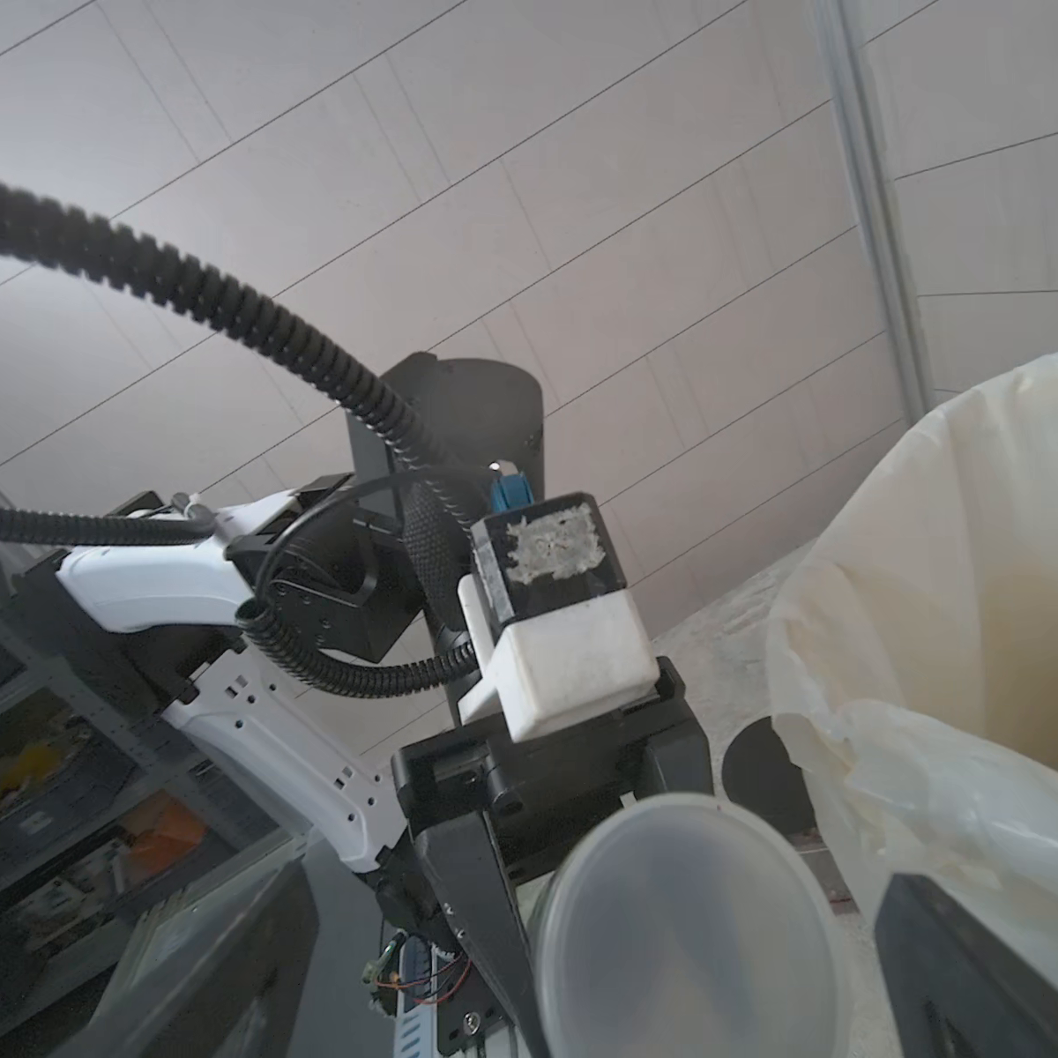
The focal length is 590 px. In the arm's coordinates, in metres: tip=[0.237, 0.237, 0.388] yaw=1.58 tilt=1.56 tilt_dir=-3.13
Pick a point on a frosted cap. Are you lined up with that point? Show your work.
Frosted cap: pixel (687, 924)
Where the gripper would land if lowered vertically: (629, 950)
Offset right in the image ≈ 0.009 m
Offset up in the image ≈ 0.005 m
Image right, in the arm's axes = (cos(yaw), sin(yaw)) = (cos(1.58), sin(1.58)) = (-0.009, 1.000)
Image up, in the arm's axes = (-sin(yaw), cos(yaw)) = (-1.000, -0.009)
Move = offset right × image right + offset up × image up = 0.009 × (-0.009, 1.000) + 0.005 × (-1.000, -0.009) = (-0.005, 0.009) m
Target = tip + move = (0.237, 0.237) + (-0.005, 0.009) = (0.232, 0.246) m
Length of the move = √((-0.005)² + 0.009²) = 0.010 m
Lined up (within 0.02 m)? 0.010 < 0.02, so yes
